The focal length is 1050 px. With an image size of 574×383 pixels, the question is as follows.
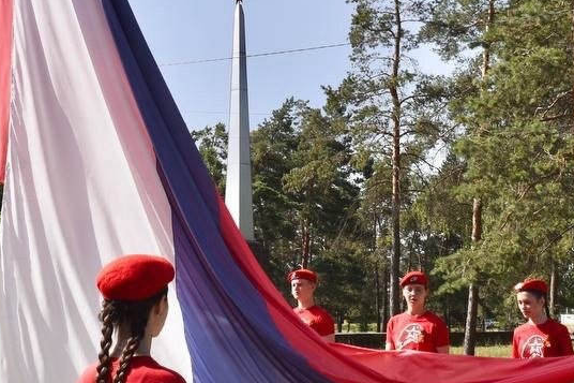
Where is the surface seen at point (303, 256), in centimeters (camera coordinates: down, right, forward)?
(423, 100, 7022)

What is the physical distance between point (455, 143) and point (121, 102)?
83.0 feet

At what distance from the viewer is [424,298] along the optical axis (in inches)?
386

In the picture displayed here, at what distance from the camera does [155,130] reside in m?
7.03

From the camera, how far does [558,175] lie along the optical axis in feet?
98.4

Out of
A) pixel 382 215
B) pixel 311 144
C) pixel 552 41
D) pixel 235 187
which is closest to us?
pixel 235 187

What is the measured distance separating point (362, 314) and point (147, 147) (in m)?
65.0

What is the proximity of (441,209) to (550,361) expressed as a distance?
1239 inches

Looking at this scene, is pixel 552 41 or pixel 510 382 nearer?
pixel 510 382

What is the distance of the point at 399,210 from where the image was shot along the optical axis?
42.1m

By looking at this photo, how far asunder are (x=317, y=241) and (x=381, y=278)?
4766mm

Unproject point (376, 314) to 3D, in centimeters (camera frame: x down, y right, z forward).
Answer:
(844, 603, 7539)

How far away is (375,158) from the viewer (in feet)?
138

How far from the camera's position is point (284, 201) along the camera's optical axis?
66.0m

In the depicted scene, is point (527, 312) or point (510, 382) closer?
point (510, 382)

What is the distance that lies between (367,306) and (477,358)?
61764 mm

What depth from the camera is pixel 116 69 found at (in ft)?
23.1

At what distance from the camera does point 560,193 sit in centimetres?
2875

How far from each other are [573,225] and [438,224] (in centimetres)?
957

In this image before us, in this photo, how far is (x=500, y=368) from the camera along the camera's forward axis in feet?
25.2

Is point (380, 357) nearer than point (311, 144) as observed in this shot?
Yes

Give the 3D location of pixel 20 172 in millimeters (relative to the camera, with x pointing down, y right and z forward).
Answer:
(-119, -1758, 6811)

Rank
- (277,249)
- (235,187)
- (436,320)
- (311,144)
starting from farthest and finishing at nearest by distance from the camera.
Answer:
(277,249), (311,144), (235,187), (436,320)
